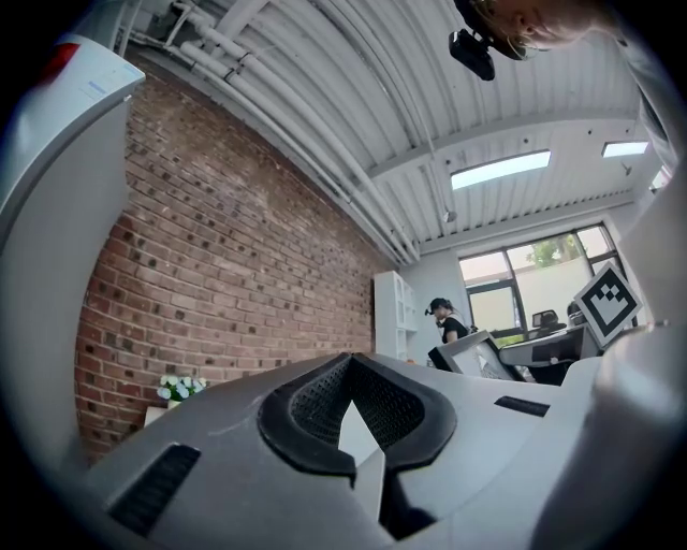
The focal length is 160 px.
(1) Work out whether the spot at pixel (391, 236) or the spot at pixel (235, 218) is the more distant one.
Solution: spot at pixel (391, 236)
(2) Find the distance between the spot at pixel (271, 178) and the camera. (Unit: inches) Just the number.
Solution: 39.6
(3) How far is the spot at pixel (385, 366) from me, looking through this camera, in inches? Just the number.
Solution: 3.3
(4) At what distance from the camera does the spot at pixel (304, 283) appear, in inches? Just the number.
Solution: 44.0
